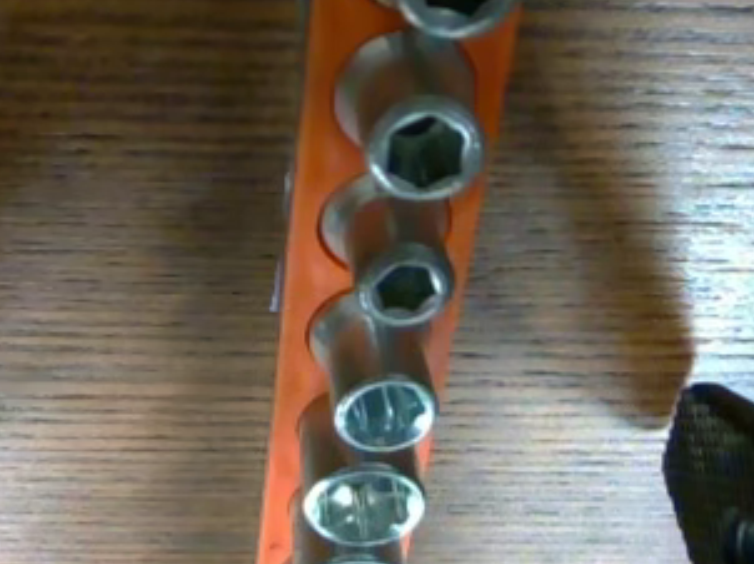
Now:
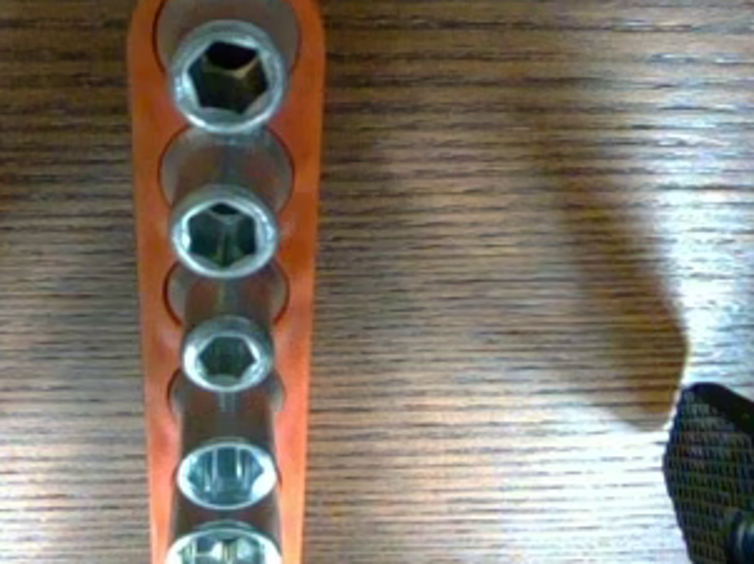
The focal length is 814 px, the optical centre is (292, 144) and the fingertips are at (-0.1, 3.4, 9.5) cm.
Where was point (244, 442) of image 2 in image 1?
[408, 379]
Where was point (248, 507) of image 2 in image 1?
[402, 449]
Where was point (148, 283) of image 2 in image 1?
[303, 216]
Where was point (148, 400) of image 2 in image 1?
[282, 346]
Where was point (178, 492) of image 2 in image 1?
[322, 435]
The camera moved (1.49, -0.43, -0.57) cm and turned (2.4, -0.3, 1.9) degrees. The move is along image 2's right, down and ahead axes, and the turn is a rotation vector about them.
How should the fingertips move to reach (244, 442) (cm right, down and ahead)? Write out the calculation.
Match in image 1: (408, 379)
Lens distortion: small
Corrected for the turn = (408, 379) rotated by (-2.4, 0.3, -1.9) degrees = (422, 412)
Disparity in x = 422 - 244 = 178 px
Pixels from centre = 422 - 292 = 130 px
Depth = (focal length * move right - pixels from centre * move ahead) / disparity = (814 * 1.49 - 130 * (-0.57)) / 178 = (1212.86 - (-74.1)) / 178 = 1286.96 / 178 = 7.2 cm
Right of the camera = (x - centre x) * depth / focal length = (244 - 292) * 7.2 / 814 = -0.4 cm
Down from the camera = (y - centre y) * depth / focal length = (442 - 144) * 7.2 / 814 = 2.6 cm
From the fingertips = (right, down, depth) - fingertips = (-0.4, 2.6, 7.2) - (-0.1, 3.4, 9.5) = (-0.3, -0.8, -2.3) cm
Between the fingers? maybe
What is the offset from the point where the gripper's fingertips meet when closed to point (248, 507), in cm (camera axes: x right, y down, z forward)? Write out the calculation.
Match in image 1: (402, 449)
Lens distortion: small
Corrected for the turn = (402, 449) rotated by (-2.4, 0.3, -1.9) degrees = (419, 485)
Disparity in x = 419 - 248 = 171 px
Pixels from centre = 419 - 292 = 127 px
Depth = (focal length * move right - pixels from centre * move ahead) / disparity = (814 * 1.49 - 127 * (-0.57)) / 171 = (1212.86 - (-72.39)) / 171 = 1285.25 / 171 = 7.5 cm
Right of the camera = (x - centre x) * depth / focal length = (248 - 292) * 7.5 / 814 = -0.4 cm
Down from the camera = (y - centre y) * depth / focal length = (507 - 144) * 7.5 / 814 = 3.3 cm
From the fingertips = (right, down, depth) - fingertips = (-0.4, 3.3, 7.5) - (-0.1, 3.4, 9.5) = (-0.3, -0.1, -2.0) cm
Between the fingers? yes
